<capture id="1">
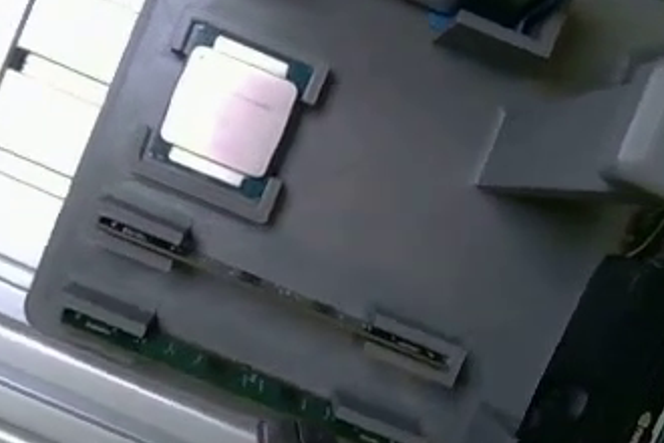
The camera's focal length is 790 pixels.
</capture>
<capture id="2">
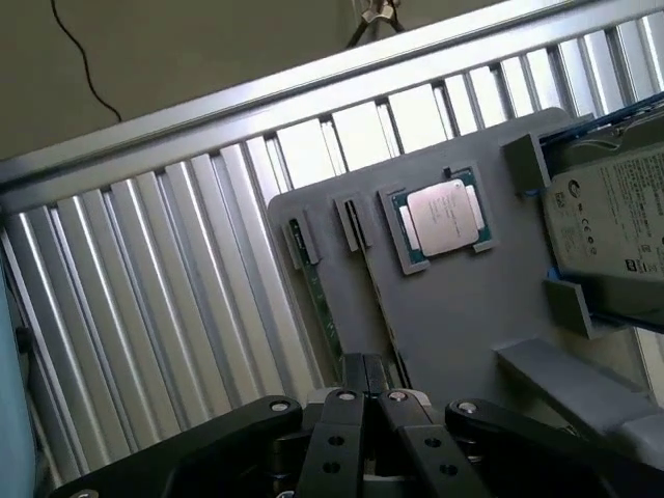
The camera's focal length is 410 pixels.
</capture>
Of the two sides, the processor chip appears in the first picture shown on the left.
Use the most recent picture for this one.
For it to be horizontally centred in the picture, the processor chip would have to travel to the left.
